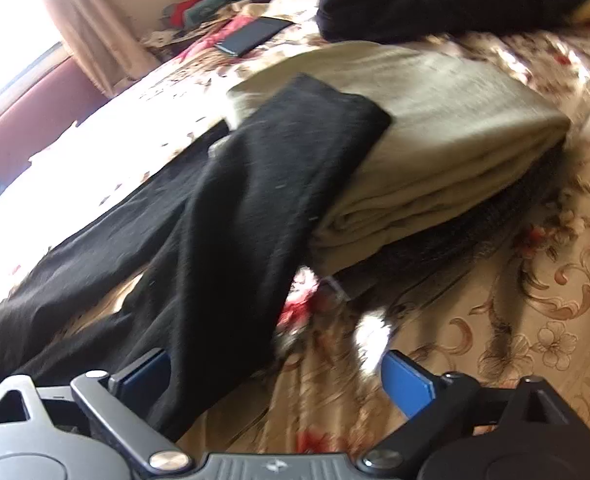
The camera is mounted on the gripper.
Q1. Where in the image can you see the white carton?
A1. White carton not visible.

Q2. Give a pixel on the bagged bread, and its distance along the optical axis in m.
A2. Not found.

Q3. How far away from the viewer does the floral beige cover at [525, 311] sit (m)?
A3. 0.159

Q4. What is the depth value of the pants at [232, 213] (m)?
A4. 0.190

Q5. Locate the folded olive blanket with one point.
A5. [442, 135]

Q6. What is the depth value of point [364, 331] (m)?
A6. 0.196

